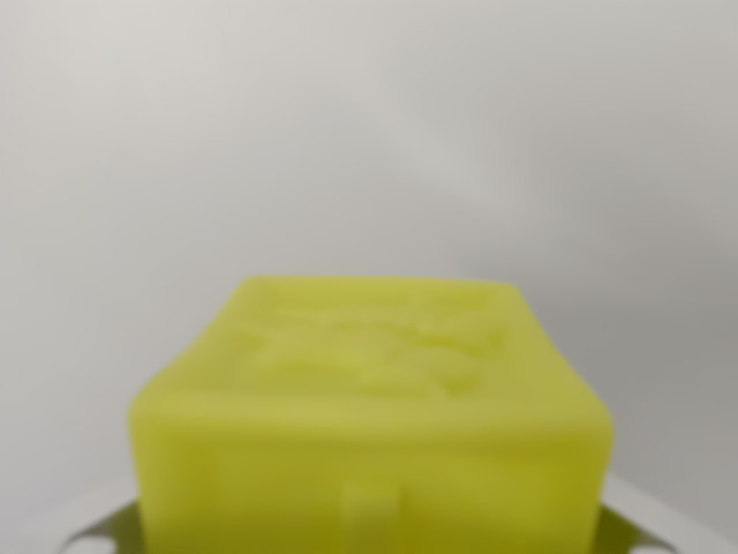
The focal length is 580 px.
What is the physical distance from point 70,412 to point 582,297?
0.734ft

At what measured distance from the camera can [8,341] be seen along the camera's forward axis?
245mm

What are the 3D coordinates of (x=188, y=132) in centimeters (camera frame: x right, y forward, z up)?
(-7.2, 22.2, 5.6)

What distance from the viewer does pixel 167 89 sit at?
21.8 centimetres

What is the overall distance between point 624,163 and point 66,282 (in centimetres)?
22.7

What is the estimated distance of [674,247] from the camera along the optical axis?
237mm

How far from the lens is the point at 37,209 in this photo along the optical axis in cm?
23.0

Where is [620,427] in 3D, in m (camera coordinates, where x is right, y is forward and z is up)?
(0.107, 0.259, -0.066)

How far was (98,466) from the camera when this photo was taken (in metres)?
0.262

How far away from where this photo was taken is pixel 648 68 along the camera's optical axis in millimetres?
218

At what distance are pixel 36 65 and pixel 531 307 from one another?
211 millimetres

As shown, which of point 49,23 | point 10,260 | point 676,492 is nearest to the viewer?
point 49,23

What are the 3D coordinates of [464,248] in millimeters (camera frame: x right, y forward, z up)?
(35, 236, 12)

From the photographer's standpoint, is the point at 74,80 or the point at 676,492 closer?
the point at 74,80

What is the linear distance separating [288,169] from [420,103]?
2.21 inches

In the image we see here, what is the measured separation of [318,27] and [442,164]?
0.067m

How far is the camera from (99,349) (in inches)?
9.71

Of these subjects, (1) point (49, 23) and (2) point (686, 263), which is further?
(2) point (686, 263)

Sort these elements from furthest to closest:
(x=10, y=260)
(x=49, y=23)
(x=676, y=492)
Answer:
(x=676, y=492) > (x=10, y=260) > (x=49, y=23)

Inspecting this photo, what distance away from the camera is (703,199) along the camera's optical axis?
231 mm

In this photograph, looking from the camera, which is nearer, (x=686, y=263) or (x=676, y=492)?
(x=686, y=263)

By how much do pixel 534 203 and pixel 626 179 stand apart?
0.119ft

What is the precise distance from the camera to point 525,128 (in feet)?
0.733
